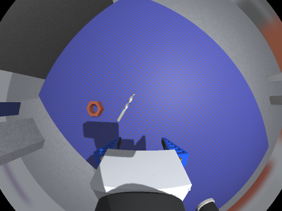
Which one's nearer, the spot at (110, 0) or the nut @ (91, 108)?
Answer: The nut @ (91, 108), it seems.
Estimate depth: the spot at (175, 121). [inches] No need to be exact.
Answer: 10in.
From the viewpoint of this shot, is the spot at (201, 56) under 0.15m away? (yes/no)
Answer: no
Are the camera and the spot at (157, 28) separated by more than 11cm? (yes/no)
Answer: yes
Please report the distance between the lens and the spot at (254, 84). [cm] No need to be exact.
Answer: Around 107cm.
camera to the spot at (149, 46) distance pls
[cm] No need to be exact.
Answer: 25cm from the camera.
